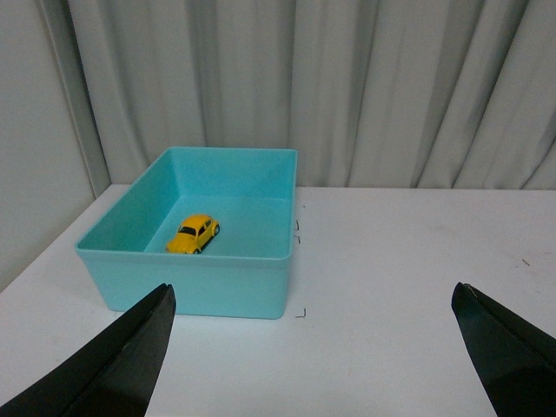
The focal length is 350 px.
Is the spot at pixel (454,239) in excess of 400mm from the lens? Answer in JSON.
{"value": true}
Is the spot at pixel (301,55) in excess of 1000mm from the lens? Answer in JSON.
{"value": false}
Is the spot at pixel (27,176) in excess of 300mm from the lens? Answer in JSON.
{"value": true}
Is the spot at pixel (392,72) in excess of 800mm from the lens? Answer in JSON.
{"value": false}
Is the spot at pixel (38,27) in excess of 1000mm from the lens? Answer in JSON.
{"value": false}
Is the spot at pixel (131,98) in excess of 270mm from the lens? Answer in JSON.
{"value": true}
